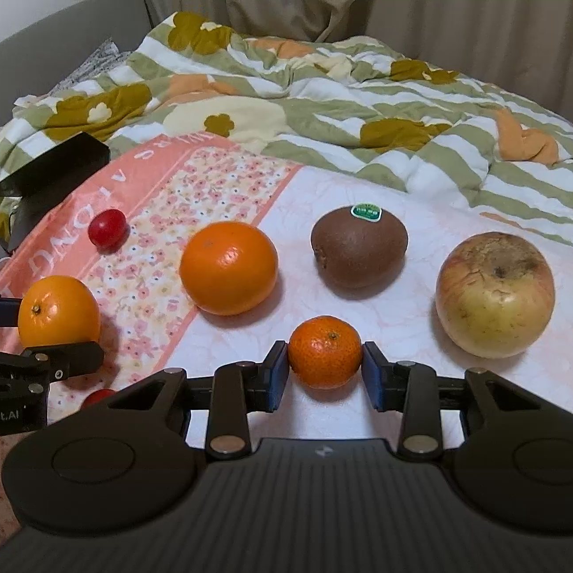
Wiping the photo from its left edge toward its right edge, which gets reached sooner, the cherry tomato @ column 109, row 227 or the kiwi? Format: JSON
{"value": "the cherry tomato"}
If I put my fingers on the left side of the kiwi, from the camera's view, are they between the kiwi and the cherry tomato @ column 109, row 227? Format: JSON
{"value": "yes"}
